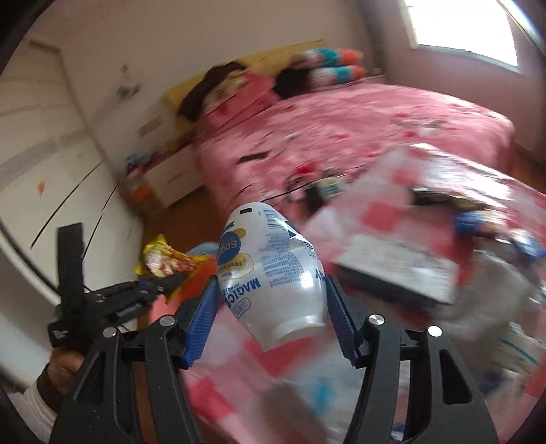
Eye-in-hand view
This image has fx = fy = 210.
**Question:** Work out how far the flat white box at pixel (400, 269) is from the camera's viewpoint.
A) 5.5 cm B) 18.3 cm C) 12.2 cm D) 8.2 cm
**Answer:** B

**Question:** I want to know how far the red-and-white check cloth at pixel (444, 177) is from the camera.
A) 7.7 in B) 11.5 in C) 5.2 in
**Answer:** B

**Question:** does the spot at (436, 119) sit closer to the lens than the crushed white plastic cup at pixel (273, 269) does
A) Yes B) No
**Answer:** B

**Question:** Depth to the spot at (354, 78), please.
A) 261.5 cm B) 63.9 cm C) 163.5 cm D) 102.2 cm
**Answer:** C

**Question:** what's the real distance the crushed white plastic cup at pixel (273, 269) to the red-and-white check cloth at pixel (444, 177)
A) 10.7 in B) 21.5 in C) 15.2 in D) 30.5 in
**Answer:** C

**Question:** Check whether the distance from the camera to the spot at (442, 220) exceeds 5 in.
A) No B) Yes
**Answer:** B

